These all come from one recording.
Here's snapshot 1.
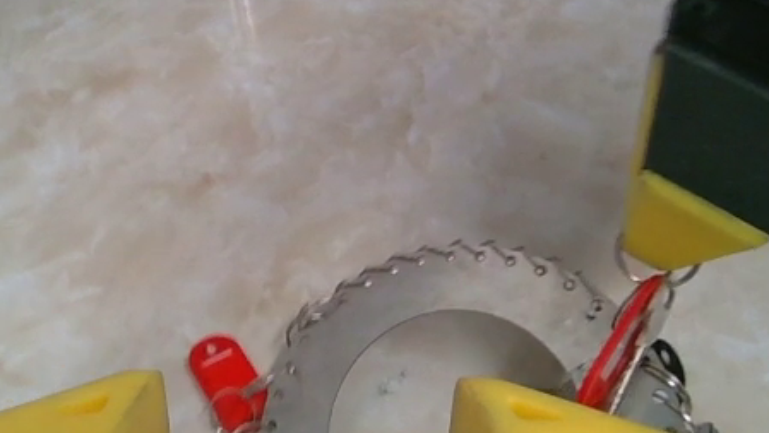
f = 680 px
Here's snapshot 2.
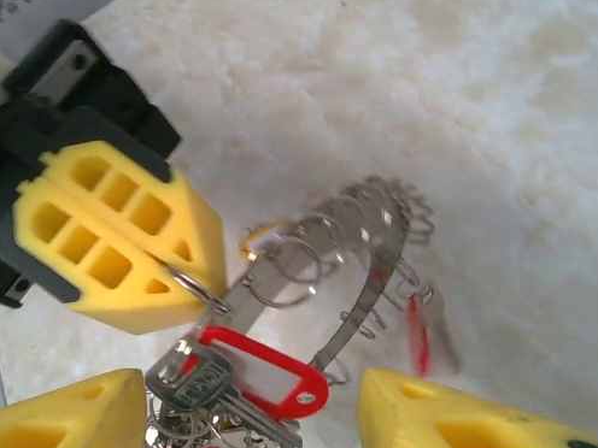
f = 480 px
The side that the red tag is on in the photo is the right.
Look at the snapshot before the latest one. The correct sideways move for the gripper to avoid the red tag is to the right.
